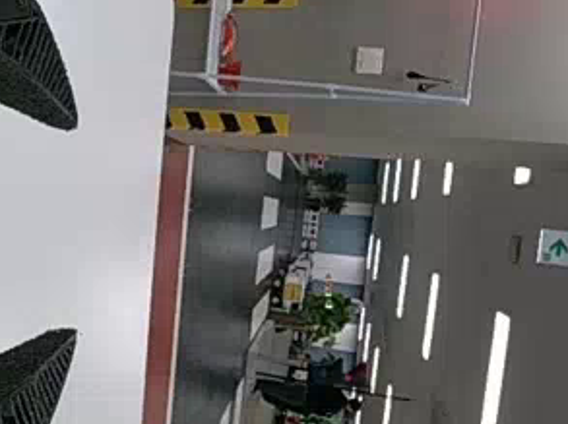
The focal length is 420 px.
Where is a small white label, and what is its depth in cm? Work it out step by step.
Position in the image: (559, 246)
Edges: (557, 266), (561, 231)
Apparent size = sqrt((561 - 557)^2 + (266 - 231)^2) = 35 px
Physical size: about 22.6 cm
Distance = focal length * physical size / apparent size = 420 * 22.6 / 35 = 271.2 cm
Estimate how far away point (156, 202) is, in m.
0.620
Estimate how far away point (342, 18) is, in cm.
203.3
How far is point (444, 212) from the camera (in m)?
6.165
